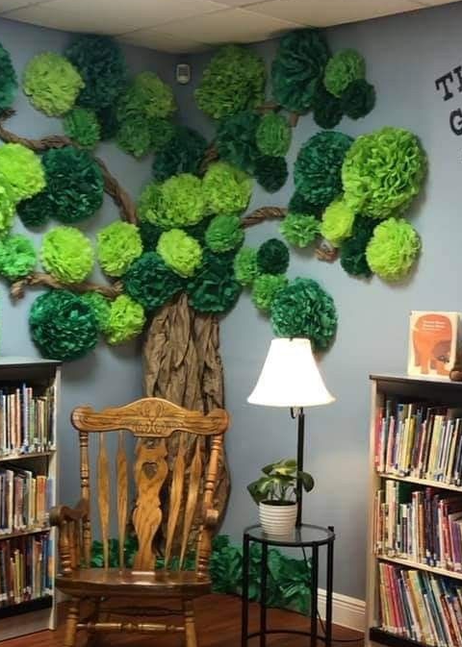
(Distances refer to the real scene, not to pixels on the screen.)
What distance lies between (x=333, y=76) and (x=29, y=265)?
153 cm

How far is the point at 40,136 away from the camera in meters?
4.75

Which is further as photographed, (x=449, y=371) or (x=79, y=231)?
(x=79, y=231)

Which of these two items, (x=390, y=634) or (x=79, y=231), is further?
(x=79, y=231)

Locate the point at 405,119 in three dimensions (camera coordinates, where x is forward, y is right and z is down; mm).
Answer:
(4400, 705, -823)

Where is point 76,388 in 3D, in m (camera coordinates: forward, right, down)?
(4.99, -0.72, 0.31)

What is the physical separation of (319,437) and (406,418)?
769 mm

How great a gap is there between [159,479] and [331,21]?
202 cm

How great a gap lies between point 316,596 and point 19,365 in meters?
1.49

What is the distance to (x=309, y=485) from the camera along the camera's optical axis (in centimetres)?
418

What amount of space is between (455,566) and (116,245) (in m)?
2.12

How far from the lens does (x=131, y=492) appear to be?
527 centimetres

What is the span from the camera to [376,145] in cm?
434

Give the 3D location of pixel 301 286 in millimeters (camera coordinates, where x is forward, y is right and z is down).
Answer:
(4705, 308, -159)

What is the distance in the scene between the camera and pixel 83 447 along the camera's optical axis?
418 cm

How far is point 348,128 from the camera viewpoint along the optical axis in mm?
4589

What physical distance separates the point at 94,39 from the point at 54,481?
6.46 ft

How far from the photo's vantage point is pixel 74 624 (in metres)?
3.92

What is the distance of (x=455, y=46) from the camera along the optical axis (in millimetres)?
4233

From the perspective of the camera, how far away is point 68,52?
4.79 meters
